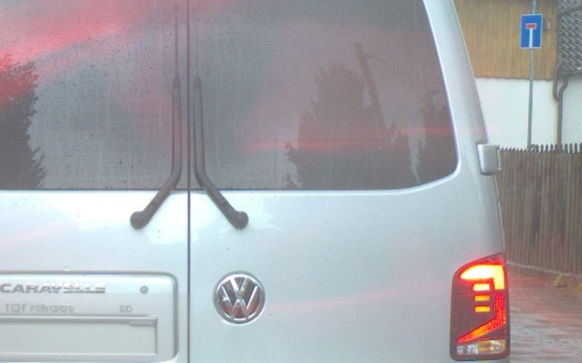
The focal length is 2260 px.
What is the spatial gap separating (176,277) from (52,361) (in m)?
0.39

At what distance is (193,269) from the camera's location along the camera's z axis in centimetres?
597

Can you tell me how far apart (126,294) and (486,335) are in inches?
37.9

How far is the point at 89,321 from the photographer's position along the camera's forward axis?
5.95m

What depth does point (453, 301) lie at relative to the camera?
603cm

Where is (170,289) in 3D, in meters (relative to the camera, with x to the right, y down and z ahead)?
(-0.32, 0.28, 5.95)

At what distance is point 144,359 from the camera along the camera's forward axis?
5944 mm

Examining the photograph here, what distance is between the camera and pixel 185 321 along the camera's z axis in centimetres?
587

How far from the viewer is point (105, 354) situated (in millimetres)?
5950

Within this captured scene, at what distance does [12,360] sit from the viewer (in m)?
5.95

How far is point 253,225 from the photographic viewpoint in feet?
19.5

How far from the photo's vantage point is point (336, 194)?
236 inches

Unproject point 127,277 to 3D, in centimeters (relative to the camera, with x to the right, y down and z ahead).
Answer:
(-43, 25, 599)

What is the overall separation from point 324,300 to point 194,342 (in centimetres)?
36

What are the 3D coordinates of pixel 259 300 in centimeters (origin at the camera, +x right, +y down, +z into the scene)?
(-8, 31, 595)
